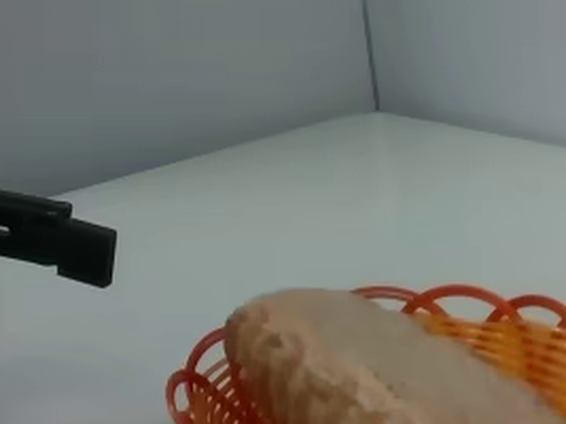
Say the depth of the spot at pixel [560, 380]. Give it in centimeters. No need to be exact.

42 cm

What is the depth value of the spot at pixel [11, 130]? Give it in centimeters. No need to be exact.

87 cm

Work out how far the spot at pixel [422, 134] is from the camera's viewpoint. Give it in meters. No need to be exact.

0.89 m

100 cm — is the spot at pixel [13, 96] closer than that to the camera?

yes

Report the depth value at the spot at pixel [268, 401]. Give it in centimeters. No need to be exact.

40 cm

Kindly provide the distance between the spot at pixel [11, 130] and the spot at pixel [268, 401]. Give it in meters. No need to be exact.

0.52 m

